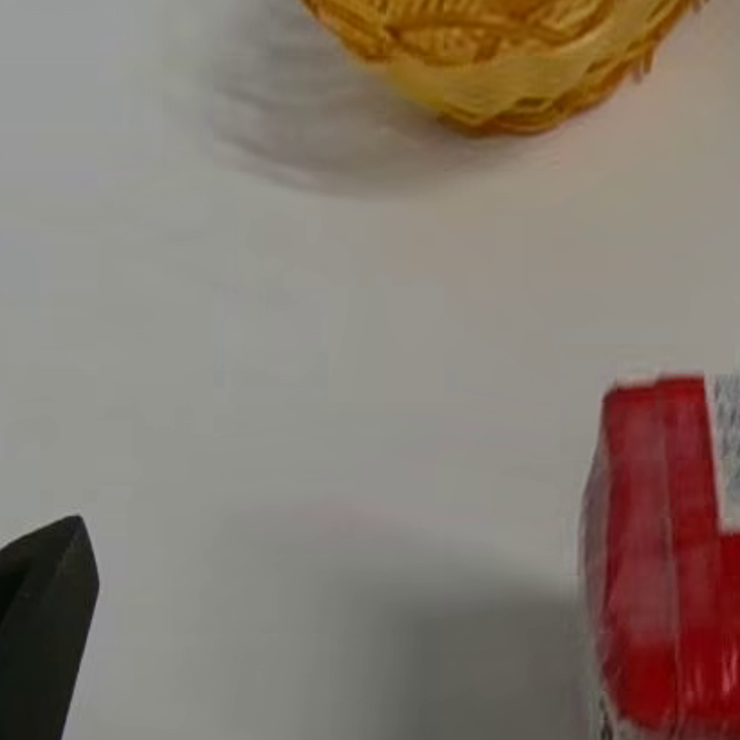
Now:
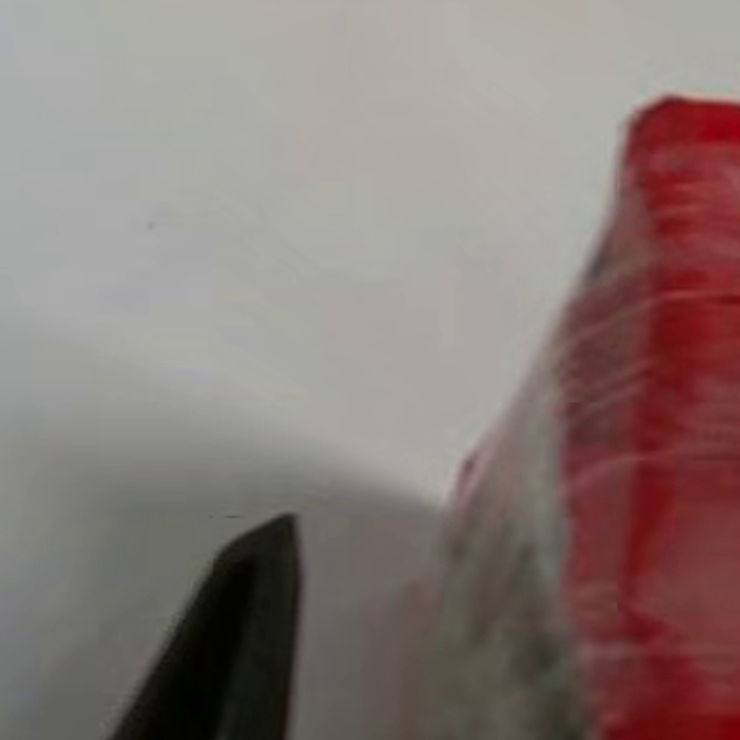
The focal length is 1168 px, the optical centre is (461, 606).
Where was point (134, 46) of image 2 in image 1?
[415, 338]
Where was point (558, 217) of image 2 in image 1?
hidden
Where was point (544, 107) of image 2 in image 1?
[682, 334]
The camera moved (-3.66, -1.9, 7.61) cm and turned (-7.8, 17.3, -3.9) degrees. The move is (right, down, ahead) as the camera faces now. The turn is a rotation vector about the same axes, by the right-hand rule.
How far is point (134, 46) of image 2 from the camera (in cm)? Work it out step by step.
Match in image 1: (415, 338)
Lens distortion: small
With the camera's turn undone = (415, 338) rotated by (7.8, -17.3, 3.9) degrees = (62, 126)
Disparity in y = 126 − 46 = 80 px
Pixels from centre = 126 − 606 = -480 px
Depth = (focal length × move down − pixels from centre × move ahead) ÷ disparity = (1168 × (-1.9) − (-480) × 7.61) ÷ 80 = (-2219.2 − (-3652.8)) ÷ 80 = 1433.6 ÷ 80 = 17.9 cm
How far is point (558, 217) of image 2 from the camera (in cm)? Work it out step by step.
Match in image 1: hidden, so can't triangulate
Depth ≈ 17.2 cm
